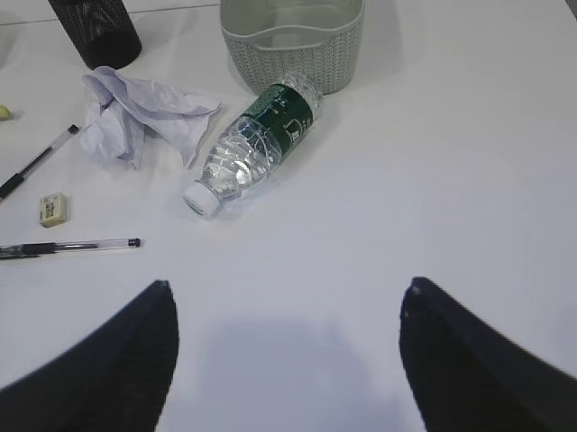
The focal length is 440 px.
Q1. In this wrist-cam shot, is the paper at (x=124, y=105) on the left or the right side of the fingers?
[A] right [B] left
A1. B

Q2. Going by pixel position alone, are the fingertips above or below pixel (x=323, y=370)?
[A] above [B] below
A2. A

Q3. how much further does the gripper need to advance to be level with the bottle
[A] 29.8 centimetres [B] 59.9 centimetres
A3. A

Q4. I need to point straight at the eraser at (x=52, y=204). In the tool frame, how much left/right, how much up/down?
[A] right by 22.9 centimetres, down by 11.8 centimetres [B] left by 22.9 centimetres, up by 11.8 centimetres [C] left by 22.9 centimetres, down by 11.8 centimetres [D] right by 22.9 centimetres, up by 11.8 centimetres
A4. C

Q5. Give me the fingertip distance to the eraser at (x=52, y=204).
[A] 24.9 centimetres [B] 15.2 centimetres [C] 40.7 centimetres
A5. C

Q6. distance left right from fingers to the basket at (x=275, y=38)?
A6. Left by 0.3 centimetres

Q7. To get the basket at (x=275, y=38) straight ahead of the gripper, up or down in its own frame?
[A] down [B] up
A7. B

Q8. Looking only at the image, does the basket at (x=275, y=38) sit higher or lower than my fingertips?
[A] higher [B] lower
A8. A

